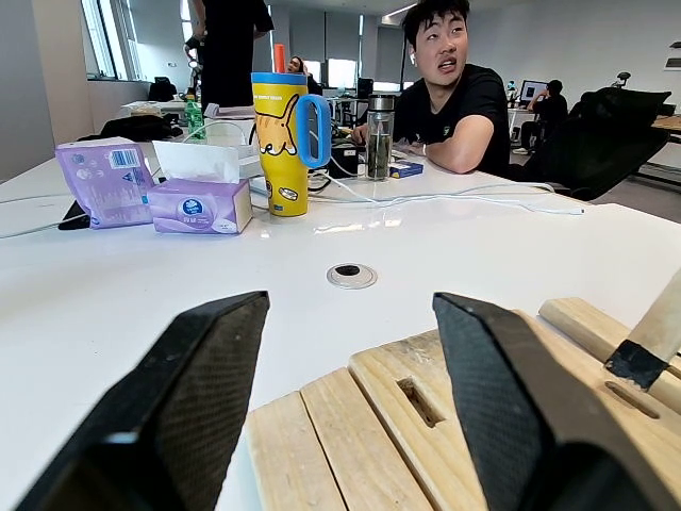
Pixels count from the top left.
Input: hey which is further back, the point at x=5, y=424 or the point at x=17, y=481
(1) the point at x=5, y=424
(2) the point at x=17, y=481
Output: 1
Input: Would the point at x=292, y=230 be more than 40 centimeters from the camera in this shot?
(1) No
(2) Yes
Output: 2
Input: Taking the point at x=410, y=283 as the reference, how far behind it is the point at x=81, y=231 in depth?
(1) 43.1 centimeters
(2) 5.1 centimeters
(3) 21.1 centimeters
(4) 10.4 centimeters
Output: 4
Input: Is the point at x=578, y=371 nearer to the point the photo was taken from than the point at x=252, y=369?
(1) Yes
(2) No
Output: 2
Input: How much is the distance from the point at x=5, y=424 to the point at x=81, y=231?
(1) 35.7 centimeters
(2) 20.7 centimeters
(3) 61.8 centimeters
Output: 1
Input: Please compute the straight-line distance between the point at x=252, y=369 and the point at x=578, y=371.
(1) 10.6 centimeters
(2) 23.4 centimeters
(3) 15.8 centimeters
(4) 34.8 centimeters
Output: 2
